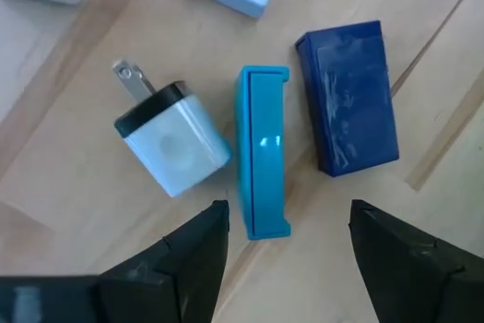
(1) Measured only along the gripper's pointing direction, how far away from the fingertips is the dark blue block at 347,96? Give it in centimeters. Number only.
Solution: 2.9
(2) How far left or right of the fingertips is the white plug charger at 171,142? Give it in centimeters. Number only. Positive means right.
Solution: -4.2
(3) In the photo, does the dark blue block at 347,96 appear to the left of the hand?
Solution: No.
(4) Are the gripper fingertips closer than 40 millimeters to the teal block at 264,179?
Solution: Yes.
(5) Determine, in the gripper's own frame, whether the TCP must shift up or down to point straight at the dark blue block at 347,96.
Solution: up
